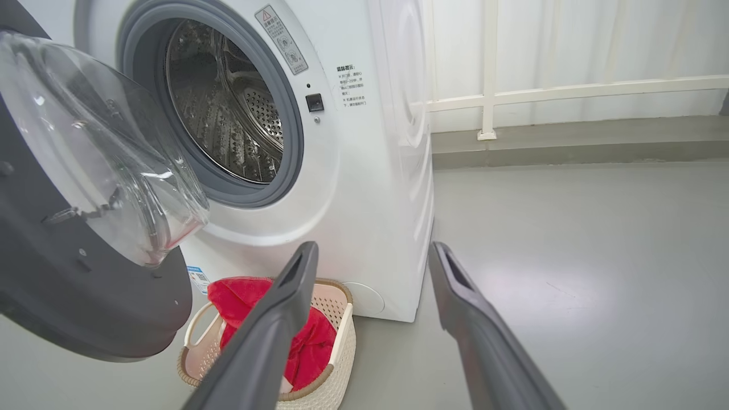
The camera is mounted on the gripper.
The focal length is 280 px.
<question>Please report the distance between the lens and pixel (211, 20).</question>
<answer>Around 35.2 cm.</answer>
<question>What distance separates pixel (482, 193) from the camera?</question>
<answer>Around 95.4 cm.</answer>
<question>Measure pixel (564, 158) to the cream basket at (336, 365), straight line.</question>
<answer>Around 106.6 cm.</answer>
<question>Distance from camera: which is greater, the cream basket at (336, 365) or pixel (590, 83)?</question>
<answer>Pixel (590, 83).</answer>
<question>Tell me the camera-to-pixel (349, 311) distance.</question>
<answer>Around 46.2 cm.</answer>
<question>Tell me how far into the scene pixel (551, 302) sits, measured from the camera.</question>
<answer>Around 56.8 cm.</answer>
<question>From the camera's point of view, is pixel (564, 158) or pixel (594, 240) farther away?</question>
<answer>Pixel (564, 158).</answer>
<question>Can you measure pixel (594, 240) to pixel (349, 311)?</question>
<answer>Around 64.5 cm.</answer>
